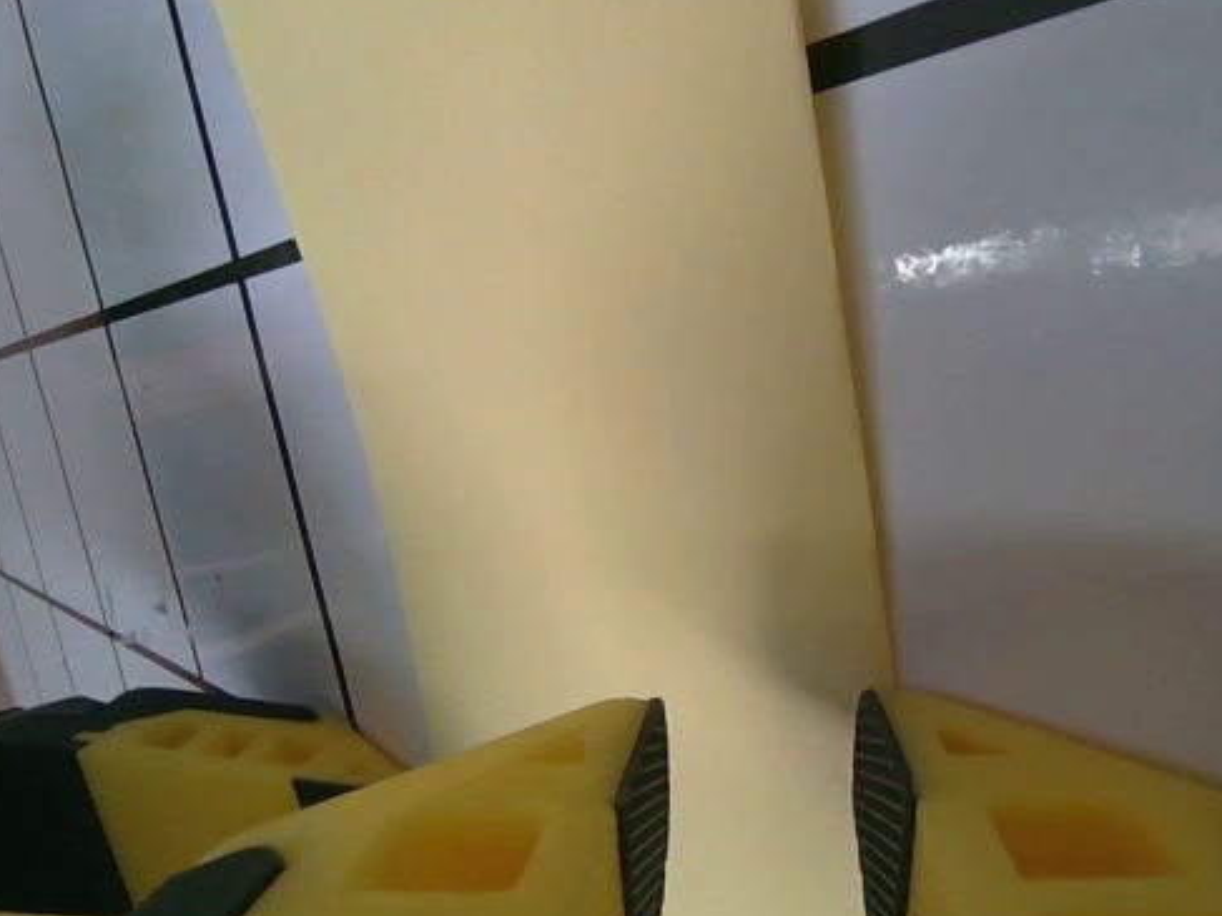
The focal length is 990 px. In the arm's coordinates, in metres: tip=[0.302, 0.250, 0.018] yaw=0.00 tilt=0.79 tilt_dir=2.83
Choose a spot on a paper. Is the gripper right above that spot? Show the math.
Paper: pixel (545, 219)
Going straight down, the gripper lands at: (820, 710)
Gap right in the image ≈ -0.038 m
Gap up in the image ≈ 0.047 m
Image right, in the arm's axes = (cos(yaw), sin(yaw)) = (cos(0.00), sin(0.00)) = (1.000, 0.000)
Image up, in the arm's axes = (-sin(yaw), cos(yaw)) = (0.000, 1.000)
Move = gap right × image right + gap up × image up = -0.038 × (1.000, 0.000) + 0.047 × (0.000, 1.000) = (-0.038, 0.047) m
Goal = tip + move = (0.302, 0.250) + (-0.038, 0.047) = (0.264, 0.297) m
Length of the move = √((-0.038)² + 0.047²) = 0.060 m
Lined up (within 0.02 m)? 0.060 ≥ 0.02, so no
